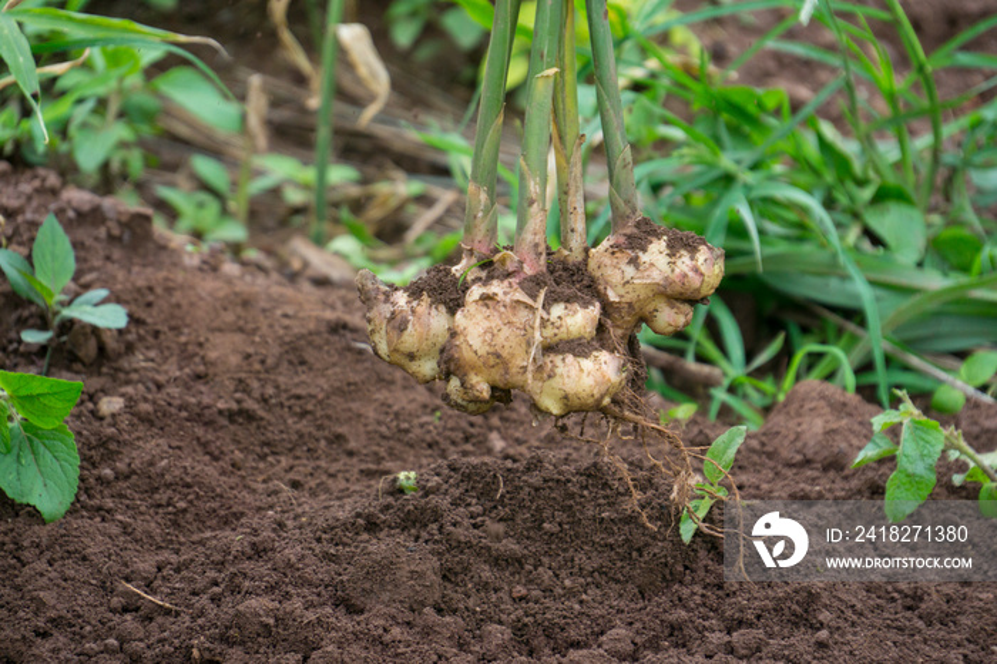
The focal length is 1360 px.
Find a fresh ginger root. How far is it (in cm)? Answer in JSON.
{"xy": [541, 321], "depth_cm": 59.8}
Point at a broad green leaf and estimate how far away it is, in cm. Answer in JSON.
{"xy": [913, 468], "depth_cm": 64.1}
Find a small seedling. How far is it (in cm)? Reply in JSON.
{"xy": [711, 480], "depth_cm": 65.7}
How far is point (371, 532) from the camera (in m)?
0.667
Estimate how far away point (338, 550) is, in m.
0.653
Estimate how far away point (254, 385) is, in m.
0.780
